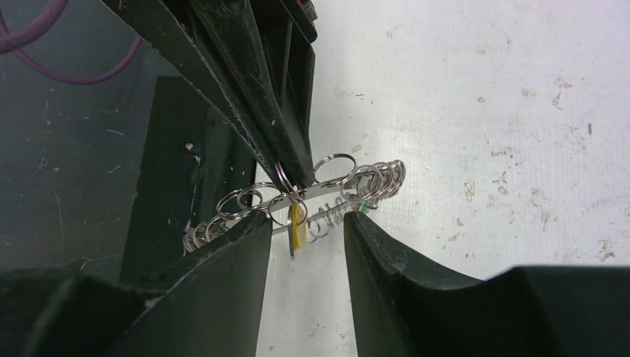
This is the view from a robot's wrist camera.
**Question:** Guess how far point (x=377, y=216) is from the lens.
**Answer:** 33.3 cm

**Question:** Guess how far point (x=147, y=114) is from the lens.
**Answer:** 38.5 cm

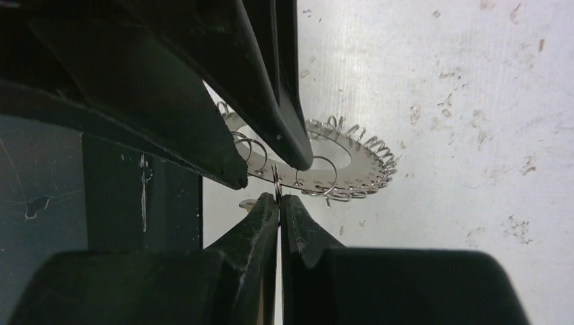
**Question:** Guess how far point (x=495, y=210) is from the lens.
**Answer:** 31.6 cm

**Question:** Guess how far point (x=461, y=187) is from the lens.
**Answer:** 31.4 cm

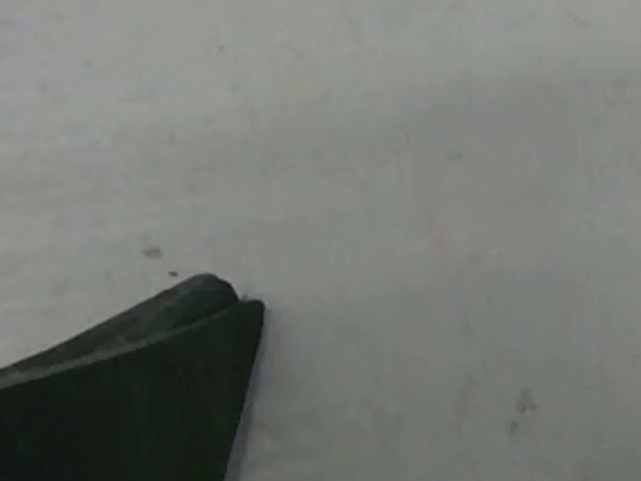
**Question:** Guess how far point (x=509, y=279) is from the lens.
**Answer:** 16.4 cm

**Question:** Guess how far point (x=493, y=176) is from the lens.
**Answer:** 17.0 cm

